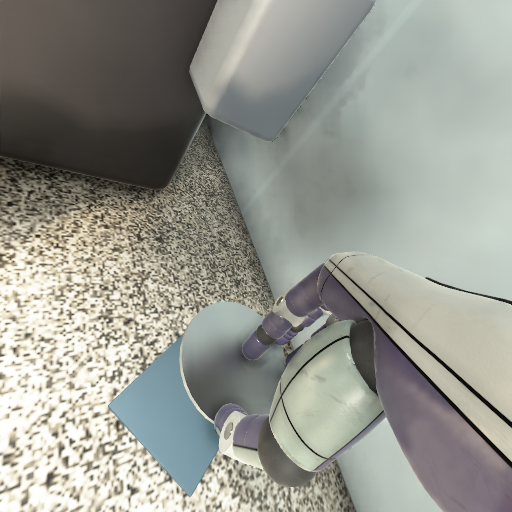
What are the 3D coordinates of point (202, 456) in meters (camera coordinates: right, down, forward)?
(-0.042, 0.159, 0.212)

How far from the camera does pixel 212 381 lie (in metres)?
0.15

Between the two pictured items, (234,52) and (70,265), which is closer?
(234,52)

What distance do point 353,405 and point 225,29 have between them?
238 millimetres

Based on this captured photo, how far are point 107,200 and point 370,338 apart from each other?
0.31m

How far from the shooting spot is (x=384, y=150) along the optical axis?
0.852 feet

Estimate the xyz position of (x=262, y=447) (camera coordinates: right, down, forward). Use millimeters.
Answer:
(2, 64, 90)

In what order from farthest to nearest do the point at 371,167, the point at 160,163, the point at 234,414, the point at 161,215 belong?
1. the point at 161,215
2. the point at 160,163
3. the point at 371,167
4. the point at 234,414

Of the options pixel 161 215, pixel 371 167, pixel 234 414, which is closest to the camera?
pixel 234 414

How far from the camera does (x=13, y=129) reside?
0.23m

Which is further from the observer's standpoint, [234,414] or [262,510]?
[262,510]

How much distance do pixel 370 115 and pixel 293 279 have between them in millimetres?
198

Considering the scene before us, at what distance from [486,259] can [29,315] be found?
342 millimetres

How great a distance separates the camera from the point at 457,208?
21.2 cm

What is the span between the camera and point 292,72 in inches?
8.08

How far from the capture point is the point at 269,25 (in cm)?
17.4

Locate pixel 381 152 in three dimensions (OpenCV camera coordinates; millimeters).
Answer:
(123, -101, 262)

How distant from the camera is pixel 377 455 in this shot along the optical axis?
247mm

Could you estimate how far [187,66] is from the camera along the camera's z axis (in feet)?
0.76

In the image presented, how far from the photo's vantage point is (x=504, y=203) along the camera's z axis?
7.53 inches

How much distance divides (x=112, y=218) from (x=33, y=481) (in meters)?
0.22

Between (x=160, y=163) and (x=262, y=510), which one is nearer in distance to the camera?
(x=262, y=510)

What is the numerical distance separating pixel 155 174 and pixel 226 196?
143 millimetres
